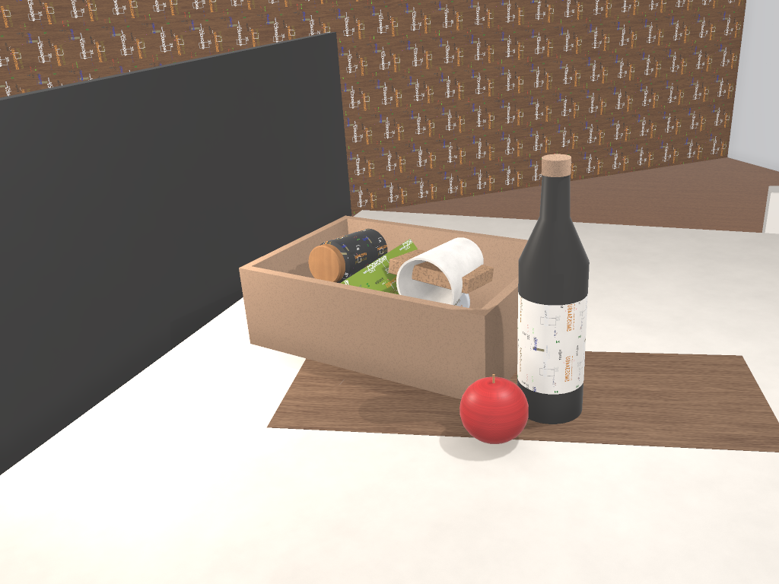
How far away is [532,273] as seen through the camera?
0.782 meters

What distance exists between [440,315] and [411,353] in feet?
0.246

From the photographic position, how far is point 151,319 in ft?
3.553

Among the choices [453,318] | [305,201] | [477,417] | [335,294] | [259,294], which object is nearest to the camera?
[477,417]

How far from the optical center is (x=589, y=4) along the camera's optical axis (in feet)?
13.349

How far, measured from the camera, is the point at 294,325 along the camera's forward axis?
40.01 inches

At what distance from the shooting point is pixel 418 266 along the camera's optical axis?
39.19 inches

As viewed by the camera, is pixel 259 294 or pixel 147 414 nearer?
pixel 147 414

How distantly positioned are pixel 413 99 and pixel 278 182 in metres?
2.729

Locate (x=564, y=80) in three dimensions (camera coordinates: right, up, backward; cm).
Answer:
(100.0, 120.4, -419.1)

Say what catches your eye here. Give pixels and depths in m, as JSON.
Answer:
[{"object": "bottle", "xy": [553, 304], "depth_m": 0.785}]

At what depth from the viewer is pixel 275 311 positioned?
1.027 meters

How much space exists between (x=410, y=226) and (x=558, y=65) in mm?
3342

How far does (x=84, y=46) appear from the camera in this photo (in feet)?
11.126

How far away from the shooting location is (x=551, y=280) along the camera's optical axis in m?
0.774

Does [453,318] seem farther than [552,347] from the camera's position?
Yes

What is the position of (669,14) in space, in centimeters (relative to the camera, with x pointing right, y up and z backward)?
(161.4, 160.1, -424.1)

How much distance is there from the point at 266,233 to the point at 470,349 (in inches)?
24.20
